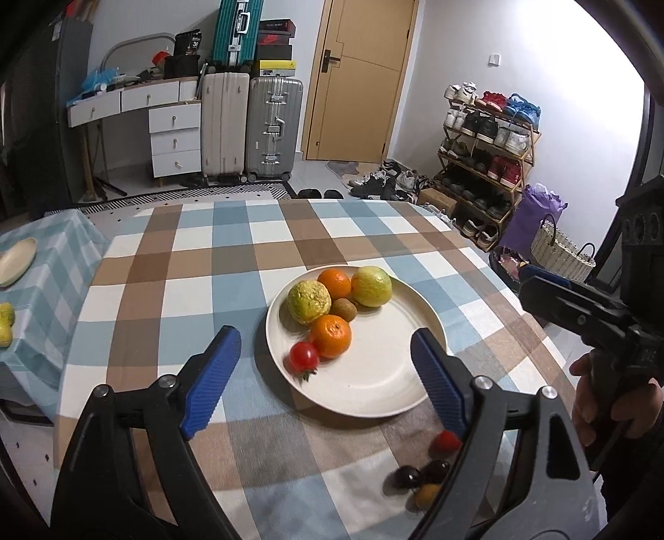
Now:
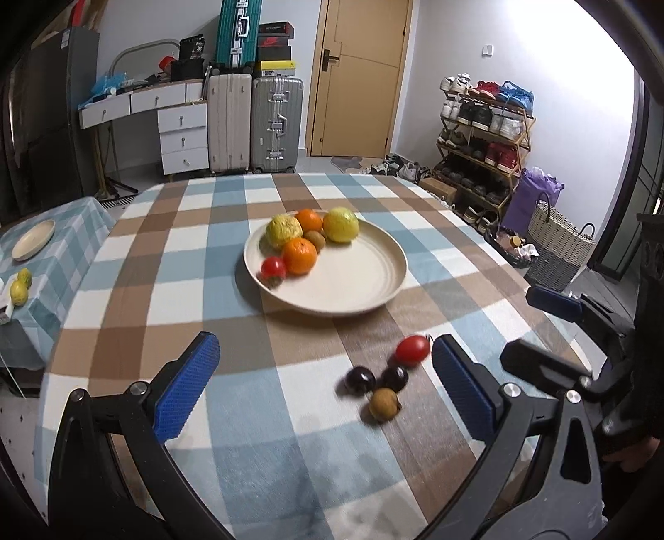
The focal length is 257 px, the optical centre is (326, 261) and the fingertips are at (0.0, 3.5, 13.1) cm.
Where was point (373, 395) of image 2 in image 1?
[419, 490]
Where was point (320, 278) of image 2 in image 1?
[355, 359]
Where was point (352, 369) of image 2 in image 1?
[399, 469]
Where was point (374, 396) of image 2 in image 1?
[419, 491]
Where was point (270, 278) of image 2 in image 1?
[303, 371]
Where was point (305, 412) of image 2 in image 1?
[354, 510]
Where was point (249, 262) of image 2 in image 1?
[271, 339]
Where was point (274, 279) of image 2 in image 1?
[308, 372]
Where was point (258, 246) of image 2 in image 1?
[278, 318]
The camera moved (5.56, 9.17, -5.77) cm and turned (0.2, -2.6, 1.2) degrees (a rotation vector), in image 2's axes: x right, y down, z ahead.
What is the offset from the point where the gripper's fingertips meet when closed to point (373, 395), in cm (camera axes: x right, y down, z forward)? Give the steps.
Same point in image 1: (419, 490)
Lens distortion: too large to triangulate
Depth by eye: about 20.3 cm
Right of the camera: about 4.2 cm
Down from the camera: about 11.8 cm
From the fingertips = (right, down, depth) - fingertips = (4.2, 11.8, 20.3) - (0.0, 3.5, 13.1) = (4.2, 8.3, 7.2) cm
Between the fingers? no
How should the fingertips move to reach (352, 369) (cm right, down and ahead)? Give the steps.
Same point in image 1: (399, 469)
Lens distortion: too large to triangulate
Depth by eye: about 22.4 cm
Right of the camera: about 2.5 cm
Down from the camera: about 10.1 cm
From the fingertips = (right, down, depth) - fingertips = (2.5, 10.1, 22.4) - (0.0, 3.5, 13.1) = (2.5, 6.6, 9.3) cm
Between the fingers? no
